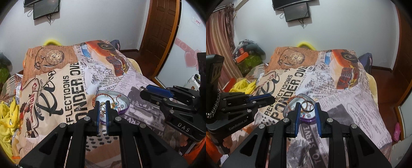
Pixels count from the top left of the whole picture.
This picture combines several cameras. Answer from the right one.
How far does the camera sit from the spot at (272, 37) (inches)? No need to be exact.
The estimated depth of the spot at (272, 37) from the camera is 49 inches.

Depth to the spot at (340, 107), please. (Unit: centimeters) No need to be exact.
The range from the camera to the spot at (340, 107) is 22 centimeters.

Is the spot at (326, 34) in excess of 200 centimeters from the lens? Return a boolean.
false

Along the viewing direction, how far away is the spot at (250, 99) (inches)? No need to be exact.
Along the camera's viewing axis, the spot at (250, 99) is 5 inches out.

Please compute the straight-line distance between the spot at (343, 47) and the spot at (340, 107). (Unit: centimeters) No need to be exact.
The 3D distance between the spot at (343, 47) and the spot at (340, 107) comes to 132 centimeters.

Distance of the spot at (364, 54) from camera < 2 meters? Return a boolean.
true

